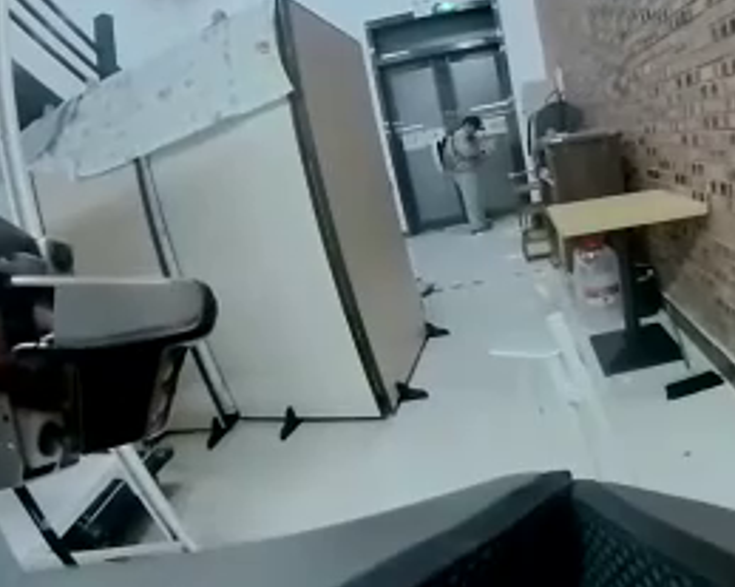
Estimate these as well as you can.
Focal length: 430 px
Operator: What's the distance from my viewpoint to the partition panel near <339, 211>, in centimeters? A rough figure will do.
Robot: approximately 184 cm
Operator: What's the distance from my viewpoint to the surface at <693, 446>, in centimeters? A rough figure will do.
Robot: approximately 109 cm
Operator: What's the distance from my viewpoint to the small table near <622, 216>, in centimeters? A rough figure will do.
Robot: approximately 141 cm
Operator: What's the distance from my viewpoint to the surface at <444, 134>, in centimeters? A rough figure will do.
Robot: approximately 589 cm
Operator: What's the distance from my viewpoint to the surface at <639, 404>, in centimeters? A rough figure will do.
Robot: approximately 140 cm
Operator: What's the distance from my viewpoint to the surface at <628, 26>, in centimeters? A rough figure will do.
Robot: approximately 166 cm
